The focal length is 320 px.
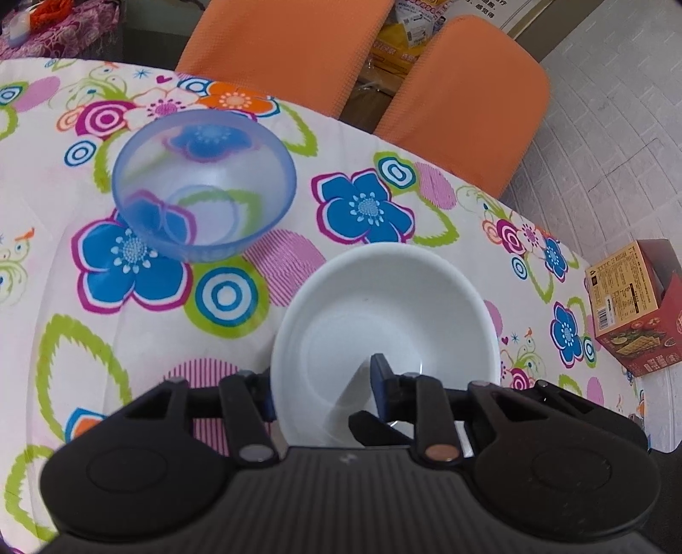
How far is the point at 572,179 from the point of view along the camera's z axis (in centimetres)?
66.2

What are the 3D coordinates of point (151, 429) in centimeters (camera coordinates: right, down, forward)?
(-4.8, 3.5, 5.9)

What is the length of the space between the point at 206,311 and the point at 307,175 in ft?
0.414

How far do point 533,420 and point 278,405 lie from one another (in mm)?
86

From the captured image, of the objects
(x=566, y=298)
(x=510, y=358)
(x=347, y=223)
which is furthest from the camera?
(x=566, y=298)

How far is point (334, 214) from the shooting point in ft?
0.723

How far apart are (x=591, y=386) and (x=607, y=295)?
0.138m

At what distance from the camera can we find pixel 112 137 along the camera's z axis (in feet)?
0.533

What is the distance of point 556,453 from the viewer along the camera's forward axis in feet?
0.169

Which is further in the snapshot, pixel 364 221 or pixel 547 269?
pixel 547 269

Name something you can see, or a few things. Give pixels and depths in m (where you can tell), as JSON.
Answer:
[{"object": "printed box", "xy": [635, 307]}, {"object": "white bowl", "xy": [386, 324], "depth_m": 0.171}, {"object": "flowered tablecloth", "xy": [107, 341], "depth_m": 0.123}, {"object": "blue bowl", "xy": [205, 186], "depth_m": 0.183}]

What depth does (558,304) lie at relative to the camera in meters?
0.320

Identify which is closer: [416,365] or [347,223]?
[416,365]

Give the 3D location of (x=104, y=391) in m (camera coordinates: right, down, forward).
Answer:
(-0.121, 0.053, 0.113)

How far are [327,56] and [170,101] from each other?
0.435 m

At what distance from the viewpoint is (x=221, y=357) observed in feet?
0.487

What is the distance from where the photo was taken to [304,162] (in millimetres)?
230

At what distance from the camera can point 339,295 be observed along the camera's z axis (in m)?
0.153
